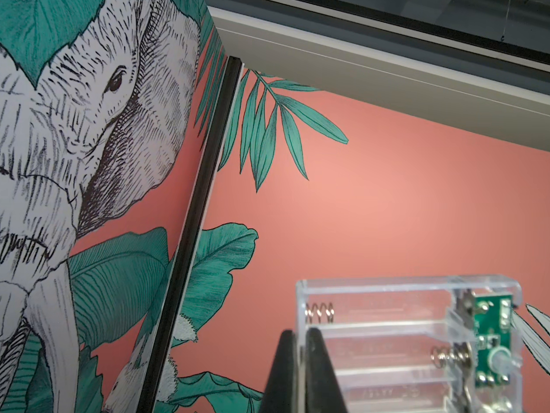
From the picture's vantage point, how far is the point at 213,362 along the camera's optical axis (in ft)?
2.58

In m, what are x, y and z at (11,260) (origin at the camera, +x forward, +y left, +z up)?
(0.315, 0.254, -0.047)

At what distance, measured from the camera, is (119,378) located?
640 mm

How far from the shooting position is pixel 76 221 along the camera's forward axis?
0.38 m

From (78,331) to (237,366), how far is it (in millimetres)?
428

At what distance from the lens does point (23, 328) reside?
35.8 cm

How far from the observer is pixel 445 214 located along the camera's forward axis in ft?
2.42

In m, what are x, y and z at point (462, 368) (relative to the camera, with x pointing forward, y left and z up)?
(0.101, -0.065, -0.052)

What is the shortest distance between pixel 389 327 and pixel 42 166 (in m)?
0.35

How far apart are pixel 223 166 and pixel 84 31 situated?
48.2 centimetres

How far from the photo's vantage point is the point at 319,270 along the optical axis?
0.76 meters

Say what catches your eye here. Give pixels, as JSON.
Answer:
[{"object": "clear battery box", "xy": [410, 359]}]

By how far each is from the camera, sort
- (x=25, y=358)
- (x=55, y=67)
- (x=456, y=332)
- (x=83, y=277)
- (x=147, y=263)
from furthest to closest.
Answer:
(x=147, y=263) > (x=83, y=277) > (x=25, y=358) > (x=55, y=67) > (x=456, y=332)

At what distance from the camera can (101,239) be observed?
43.8 cm

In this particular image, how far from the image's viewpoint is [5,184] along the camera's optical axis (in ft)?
0.93

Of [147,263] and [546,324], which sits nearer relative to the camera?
[147,263]

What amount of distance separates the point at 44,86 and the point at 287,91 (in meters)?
0.57

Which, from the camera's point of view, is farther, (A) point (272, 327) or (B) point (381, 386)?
(A) point (272, 327)
